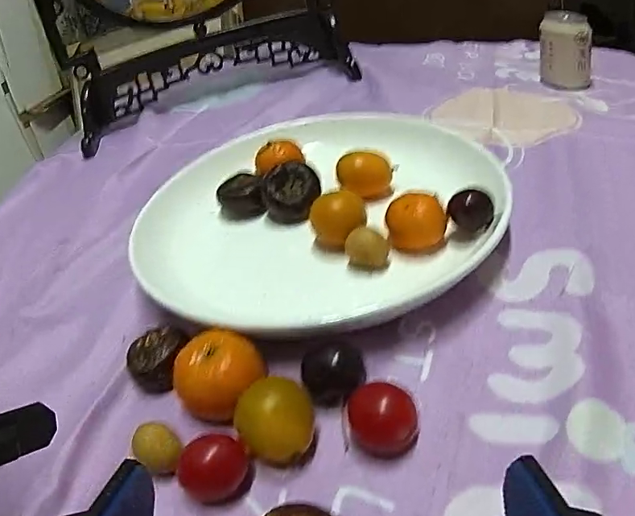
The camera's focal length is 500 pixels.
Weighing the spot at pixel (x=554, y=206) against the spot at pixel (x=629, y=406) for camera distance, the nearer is the spot at pixel (x=629, y=406).
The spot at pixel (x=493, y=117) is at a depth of 46 centimetres.
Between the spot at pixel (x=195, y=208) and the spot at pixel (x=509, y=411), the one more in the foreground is the spot at pixel (x=509, y=411).
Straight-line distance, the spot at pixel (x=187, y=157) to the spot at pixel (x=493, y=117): 32 centimetres.
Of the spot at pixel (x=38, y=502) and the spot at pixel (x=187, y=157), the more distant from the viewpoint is the spot at pixel (x=187, y=157).
